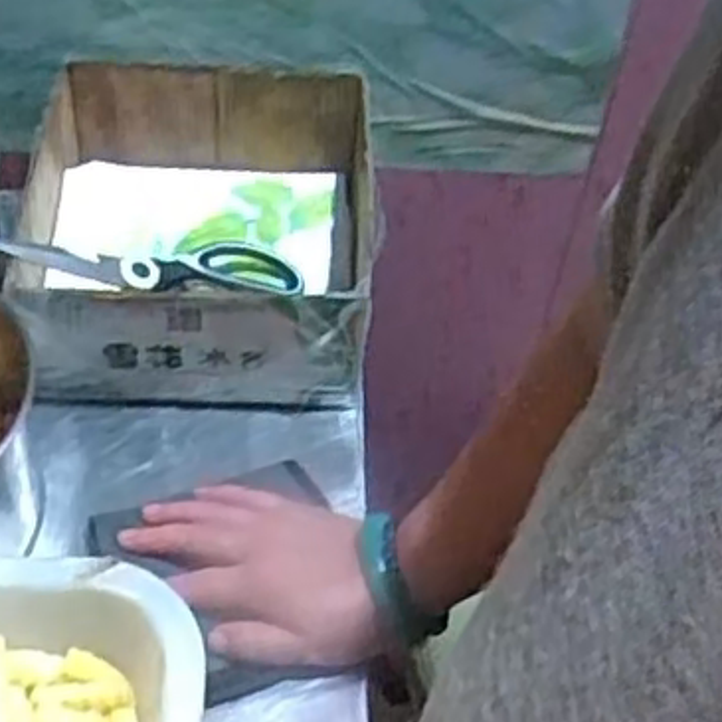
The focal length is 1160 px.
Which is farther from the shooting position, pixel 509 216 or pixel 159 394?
pixel 509 216

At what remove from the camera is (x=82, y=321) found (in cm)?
66.2

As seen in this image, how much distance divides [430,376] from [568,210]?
0.591 ft

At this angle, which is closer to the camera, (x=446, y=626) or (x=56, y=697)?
(x=56, y=697)

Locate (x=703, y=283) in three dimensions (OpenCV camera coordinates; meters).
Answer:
(0.071, -0.016, 0.241)

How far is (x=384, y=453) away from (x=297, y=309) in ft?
1.241

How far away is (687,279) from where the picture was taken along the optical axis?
248 mm

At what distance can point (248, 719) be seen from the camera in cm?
59.3

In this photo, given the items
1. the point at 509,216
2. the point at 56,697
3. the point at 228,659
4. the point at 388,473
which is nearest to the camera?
the point at 56,697

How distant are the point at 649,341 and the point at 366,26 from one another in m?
0.544

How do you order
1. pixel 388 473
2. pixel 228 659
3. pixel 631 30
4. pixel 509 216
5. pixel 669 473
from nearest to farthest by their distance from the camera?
pixel 669 473 < pixel 228 659 < pixel 631 30 < pixel 509 216 < pixel 388 473

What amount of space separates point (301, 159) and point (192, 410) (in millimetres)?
212

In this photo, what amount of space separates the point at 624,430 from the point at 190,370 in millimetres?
468

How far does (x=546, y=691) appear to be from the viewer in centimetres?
25.4

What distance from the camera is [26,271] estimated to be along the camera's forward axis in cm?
66.4

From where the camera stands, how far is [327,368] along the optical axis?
697 millimetres

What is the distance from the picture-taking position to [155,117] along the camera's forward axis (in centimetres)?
79.1

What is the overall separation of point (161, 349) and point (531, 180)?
335 millimetres

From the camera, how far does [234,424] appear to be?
0.714 m

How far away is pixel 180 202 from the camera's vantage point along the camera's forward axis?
2.613 feet

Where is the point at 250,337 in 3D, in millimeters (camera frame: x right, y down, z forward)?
(-64, -14, 675)

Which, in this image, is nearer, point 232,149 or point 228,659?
point 228,659

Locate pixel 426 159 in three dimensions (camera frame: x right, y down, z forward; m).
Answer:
(0.048, -0.148, 0.848)
